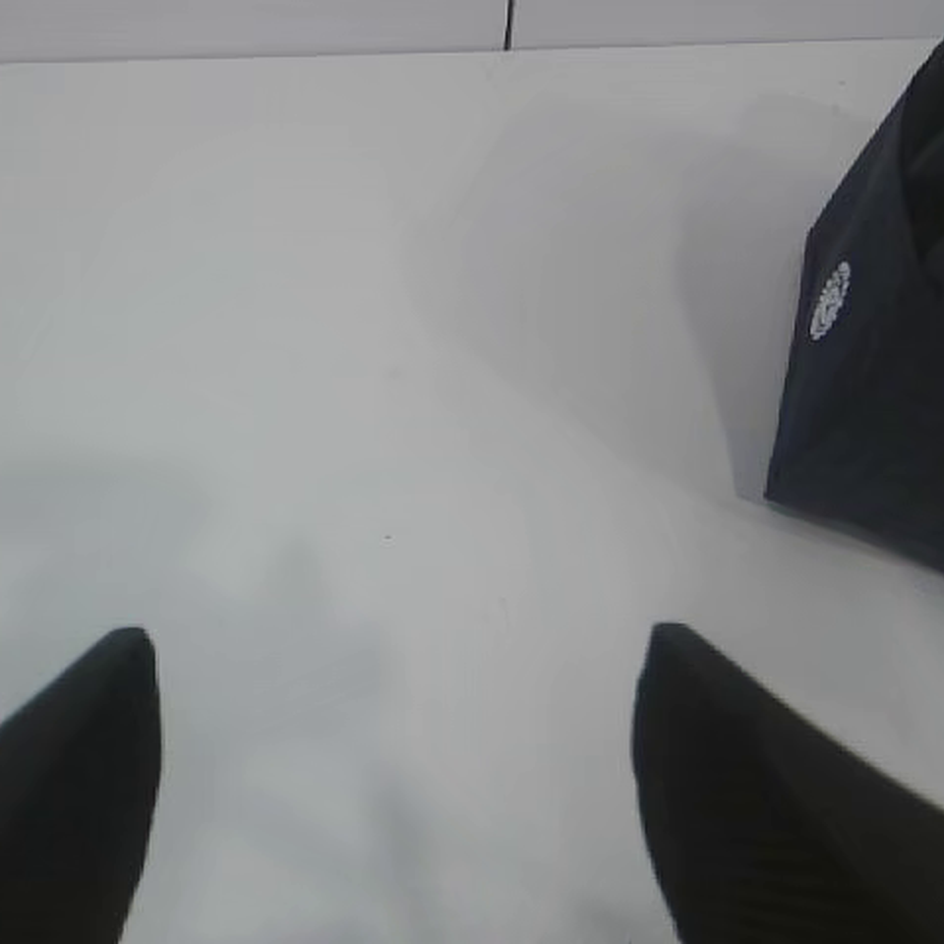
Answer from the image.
Q1. Does the round white logo at (832, 299) lie left or right of the jaws?
A1. Right.

Q2. Is the bag at (893, 423) leftward or rightward of the gripper?
A2. Right.

Q3. Estimate how far from the lens the bag at (893, 423) is. Give it in inches. A rough figure will do.
A3. Around 14 inches.

Q4. Project the fingertip-to-round white logo at (832, 299) vector onto the approach axis: how long is it (inches)? A rough figure will do.
A4. Around 12 inches.

